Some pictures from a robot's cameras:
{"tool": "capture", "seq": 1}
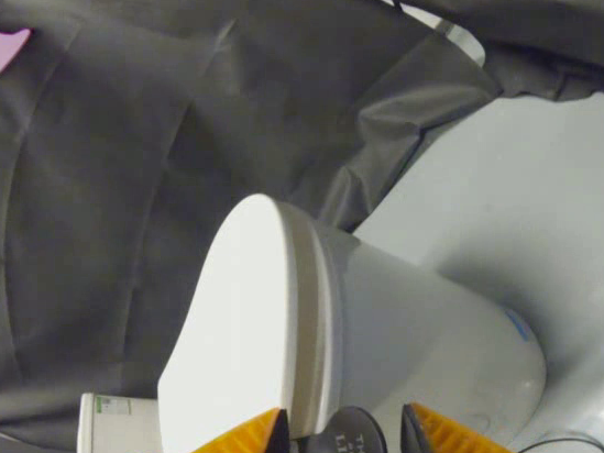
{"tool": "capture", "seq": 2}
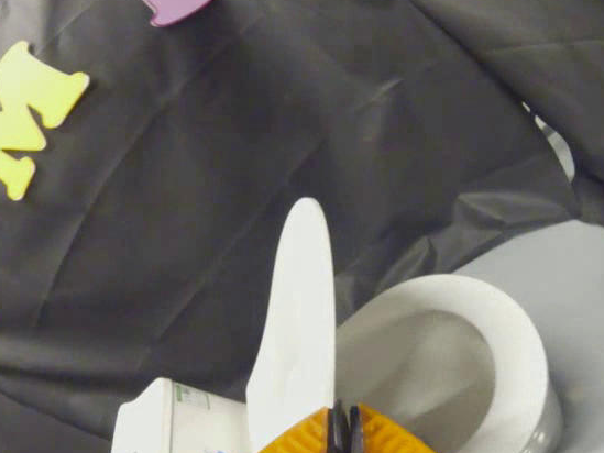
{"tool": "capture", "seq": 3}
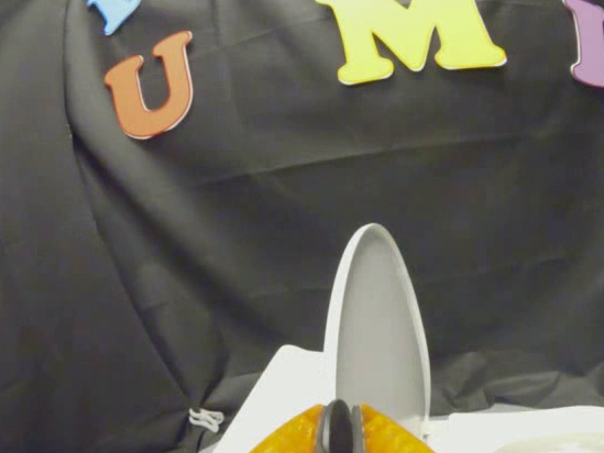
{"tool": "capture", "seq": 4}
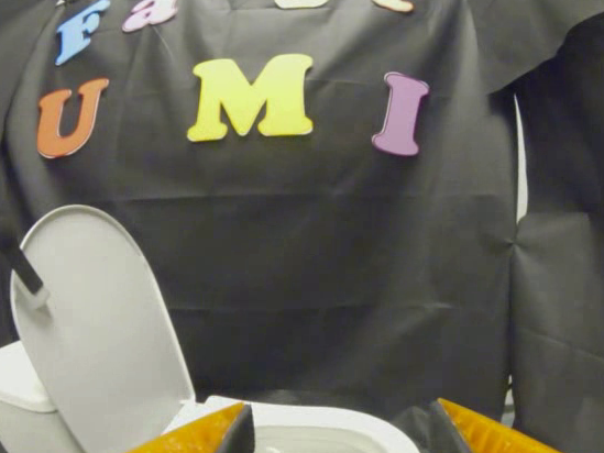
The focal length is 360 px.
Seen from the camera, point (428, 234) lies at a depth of 107.0cm.
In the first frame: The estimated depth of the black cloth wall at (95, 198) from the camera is 80.3cm.
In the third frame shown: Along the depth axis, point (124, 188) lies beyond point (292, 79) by 15.7cm.
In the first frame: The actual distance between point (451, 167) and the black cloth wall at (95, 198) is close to 88.0cm.
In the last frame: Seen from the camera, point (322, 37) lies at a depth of 103.5cm.
